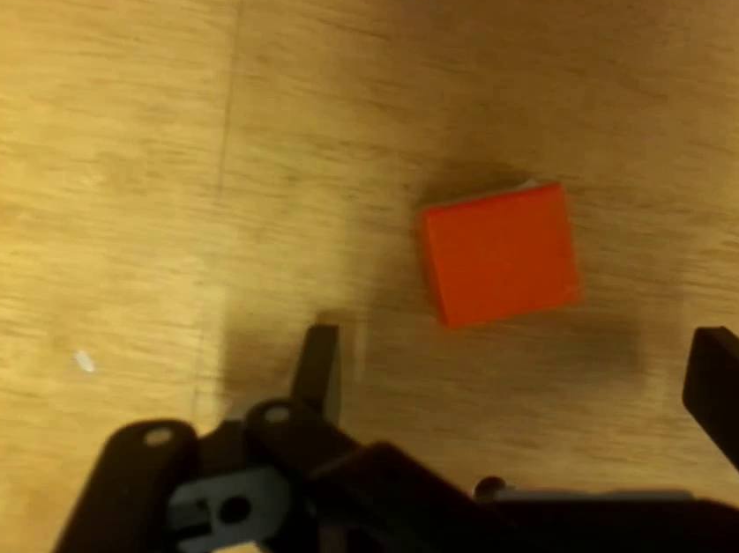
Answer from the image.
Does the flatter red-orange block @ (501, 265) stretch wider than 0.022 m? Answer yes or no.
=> yes
